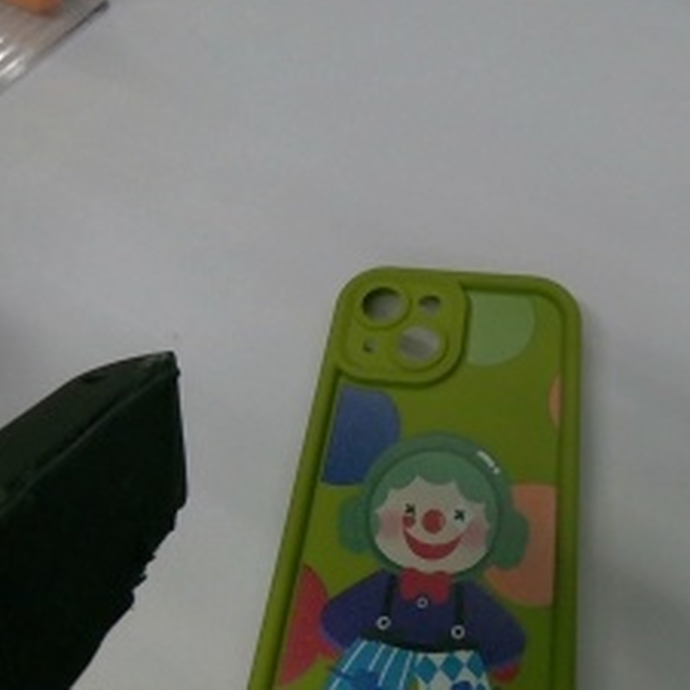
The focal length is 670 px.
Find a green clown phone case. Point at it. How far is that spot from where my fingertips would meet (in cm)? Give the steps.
Where the fingertips would meet: pixel (492, 362), depth ~ 11.2 cm
Green clown phone case: pixel (422, 575), depth ~ 16.4 cm
Forward = object depth - fingertip depth = 16.4 - 11.2 = 5.2 cm
Right of the fingertips ~ -1.3 cm
Down from the fingertips ~ 5.6 cm
Total distance = sqrt(forward**2 + right**2 + down**2) = sqrt(5.2**2 + (-1.3)**2 + 5.6**2) = 7.8 cm
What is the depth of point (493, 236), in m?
0.23
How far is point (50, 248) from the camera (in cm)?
24.3
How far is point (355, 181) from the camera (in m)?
0.25
